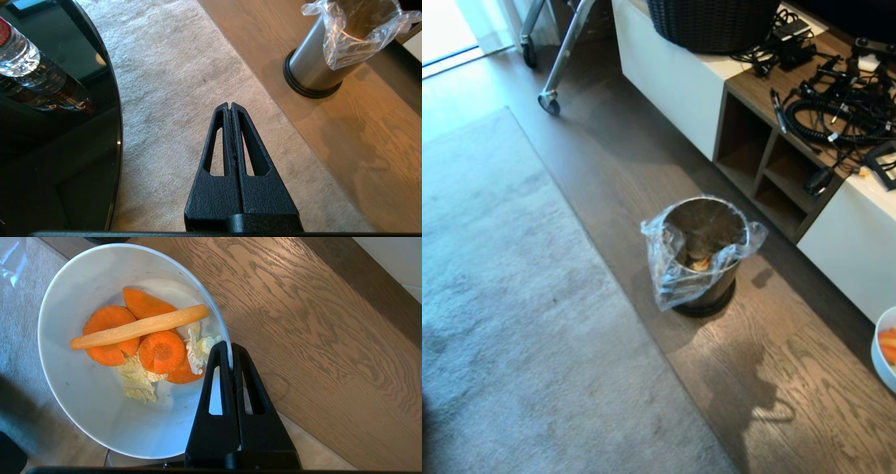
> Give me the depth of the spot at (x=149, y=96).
80.5 cm
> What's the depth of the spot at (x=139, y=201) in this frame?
68.8 cm
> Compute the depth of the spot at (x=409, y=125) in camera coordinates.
78.9 cm
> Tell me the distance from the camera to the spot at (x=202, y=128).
76.9 cm
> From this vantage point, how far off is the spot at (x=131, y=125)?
76.8 cm
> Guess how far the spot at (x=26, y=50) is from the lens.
31.7 cm
